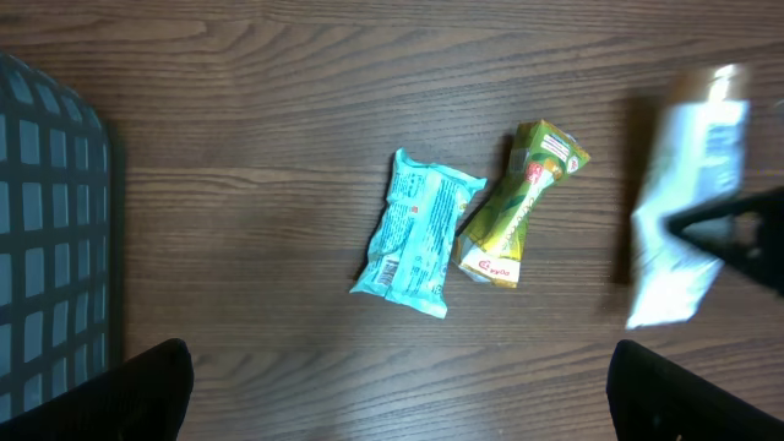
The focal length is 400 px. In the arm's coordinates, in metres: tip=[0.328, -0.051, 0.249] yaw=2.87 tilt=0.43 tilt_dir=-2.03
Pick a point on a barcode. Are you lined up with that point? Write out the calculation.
Barcode: pixel (390, 263)
Where the gripper would land: (366, 251)
Error right in the image ≈ 0.019 m
Error up in the image ≈ -0.009 m
Image right, in the arm's axes = (cos(yaw), sin(yaw)) = (cos(2.87), sin(2.87)) = (-0.963, 0.268)
Image up, in the arm's axes = (-sin(yaw), cos(yaw)) = (-0.268, -0.963)
Move = error right · image right + error up · image up = 0.019 · (-0.963, 0.268) + (-0.009) · (-0.268, -0.963) = (-0.016, 0.014) m
Target = tip + move = (0.328, -0.051) + (-0.016, 0.014) = (0.312, -0.037) m
Length of the move = √((-0.016)² + 0.014²) = 0.021 m
Lined up (within 0.02 m)? 0.021 ≥ 0.02, so no
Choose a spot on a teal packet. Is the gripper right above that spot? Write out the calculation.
Teal packet: pixel (431, 191)
Where the gripper would land: (366, 251)
Error right in the image ≈ 0.052 m
Error up in the image ≈ 0.051 m
Image right, in the arm's axes = (cos(yaw), sin(yaw)) = (cos(2.87), sin(2.87)) = (-0.963, 0.268)
Image up, in the arm's axes = (-sin(yaw), cos(yaw)) = (-0.268, -0.963)
Move = error right · image right + error up · image up = 0.052 · (-0.963, 0.268) + 0.051 · (-0.268, -0.963) = (-0.064, -0.035) m
Target = tip + move = (0.328, -0.051) + (-0.064, -0.035) = (0.264, -0.086) m
Length of the move = √((-0.064)² + (-0.035)²) = 0.073 m
Lined up (within 0.02 m)? 0.073 ≥ 0.02, so no
